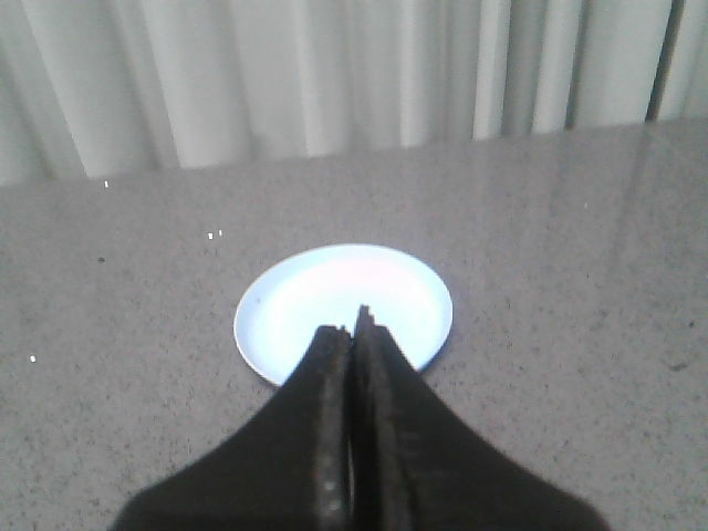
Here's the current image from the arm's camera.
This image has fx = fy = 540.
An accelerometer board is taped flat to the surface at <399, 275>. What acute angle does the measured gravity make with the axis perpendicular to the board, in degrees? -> Around 37 degrees
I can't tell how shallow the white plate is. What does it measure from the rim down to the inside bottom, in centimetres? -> Around 1.7 centimetres
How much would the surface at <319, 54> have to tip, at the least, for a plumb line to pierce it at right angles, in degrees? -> Around 88 degrees
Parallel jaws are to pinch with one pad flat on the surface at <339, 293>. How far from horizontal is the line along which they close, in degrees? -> Around 88 degrees
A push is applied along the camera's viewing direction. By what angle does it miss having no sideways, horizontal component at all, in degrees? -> Around 53 degrees
